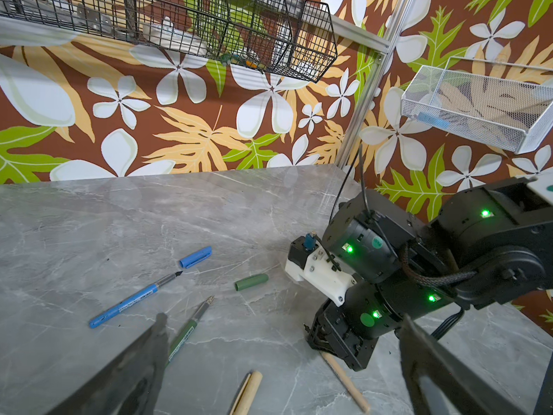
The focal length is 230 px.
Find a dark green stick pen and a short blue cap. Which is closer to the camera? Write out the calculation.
Dark green stick pen: at (187, 331), depth ≈ 30.4 cm
Short blue cap: at (196, 257), depth ≈ 39.7 cm
Comparison: 30.4 < 39.7
Closer to the camera: dark green stick pen
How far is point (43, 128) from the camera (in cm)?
41.1
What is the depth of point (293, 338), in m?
0.345
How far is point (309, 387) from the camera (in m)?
0.301
